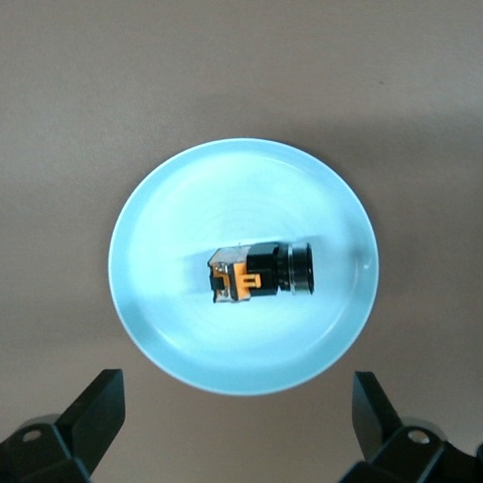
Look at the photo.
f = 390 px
Give the two-axis move, ignoring depth, that centers the gripper on the light blue plate at (226, 191). No need to be exact.

1 cm left, 9 cm up

The light blue plate at (226, 191): still ahead of the fingertips after they advance 15 cm in the direction they face?

No

